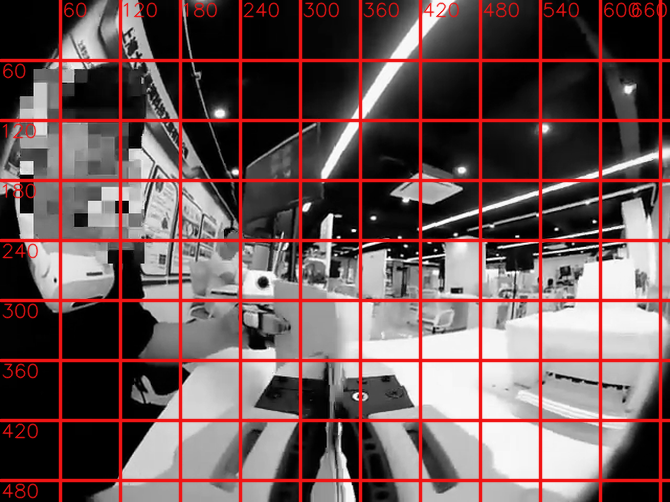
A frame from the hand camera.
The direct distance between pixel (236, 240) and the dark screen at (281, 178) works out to one hundred thirty-two centimetres.
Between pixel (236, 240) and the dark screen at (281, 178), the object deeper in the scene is pixel (236, 240).
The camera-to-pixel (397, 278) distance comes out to five hundred seven centimetres.
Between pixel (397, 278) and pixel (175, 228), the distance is four hundred fifty-nine centimetres.
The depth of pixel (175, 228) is two hundred twenty-six centimetres.
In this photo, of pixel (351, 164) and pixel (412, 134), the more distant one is pixel (351, 164).
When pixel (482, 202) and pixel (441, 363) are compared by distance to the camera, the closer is pixel (441, 363).
